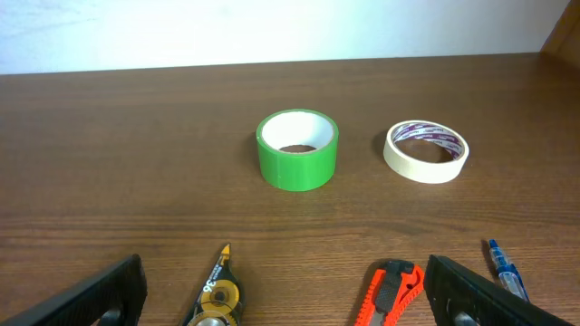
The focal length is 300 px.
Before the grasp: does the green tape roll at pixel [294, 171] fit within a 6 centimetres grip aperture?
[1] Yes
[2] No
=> [2] No
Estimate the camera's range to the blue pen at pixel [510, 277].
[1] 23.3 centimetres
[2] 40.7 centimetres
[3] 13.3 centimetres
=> [1] 23.3 centimetres
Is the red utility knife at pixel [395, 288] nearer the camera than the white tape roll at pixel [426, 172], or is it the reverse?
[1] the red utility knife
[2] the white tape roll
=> [1] the red utility knife
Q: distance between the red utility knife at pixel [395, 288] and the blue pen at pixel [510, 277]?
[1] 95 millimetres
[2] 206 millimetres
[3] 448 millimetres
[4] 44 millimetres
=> [1] 95 millimetres
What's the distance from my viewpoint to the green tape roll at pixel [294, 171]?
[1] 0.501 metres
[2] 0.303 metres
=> [2] 0.303 metres
